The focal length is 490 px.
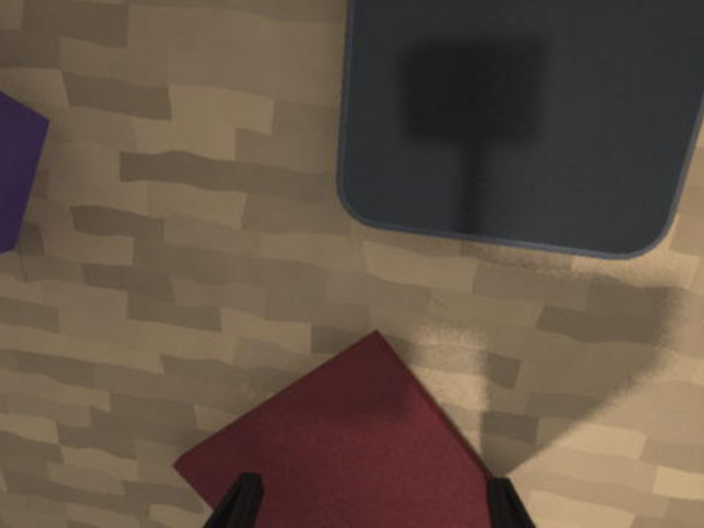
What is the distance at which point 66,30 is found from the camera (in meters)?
0.122

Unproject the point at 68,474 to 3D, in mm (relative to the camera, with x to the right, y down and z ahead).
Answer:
(-93, 70, 170)

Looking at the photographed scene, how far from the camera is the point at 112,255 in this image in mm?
139

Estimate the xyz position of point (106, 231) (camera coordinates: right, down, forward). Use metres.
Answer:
(-0.066, -0.009, 0.137)

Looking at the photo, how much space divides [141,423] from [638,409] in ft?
0.467

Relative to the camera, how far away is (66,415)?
16.2 centimetres

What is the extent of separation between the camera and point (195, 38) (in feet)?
0.380

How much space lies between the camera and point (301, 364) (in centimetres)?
13.7

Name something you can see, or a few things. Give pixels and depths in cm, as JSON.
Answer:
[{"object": "tile", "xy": [348, 451], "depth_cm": 13.7}]

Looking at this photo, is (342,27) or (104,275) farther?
(104,275)

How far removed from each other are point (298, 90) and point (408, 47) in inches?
1.13

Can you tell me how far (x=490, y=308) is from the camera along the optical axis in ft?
0.393

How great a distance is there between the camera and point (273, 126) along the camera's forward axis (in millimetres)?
118

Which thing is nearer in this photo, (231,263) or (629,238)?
(629,238)

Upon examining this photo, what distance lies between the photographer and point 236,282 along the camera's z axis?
133 mm

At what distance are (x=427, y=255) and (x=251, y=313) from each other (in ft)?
0.166

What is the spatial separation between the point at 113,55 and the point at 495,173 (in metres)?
0.094
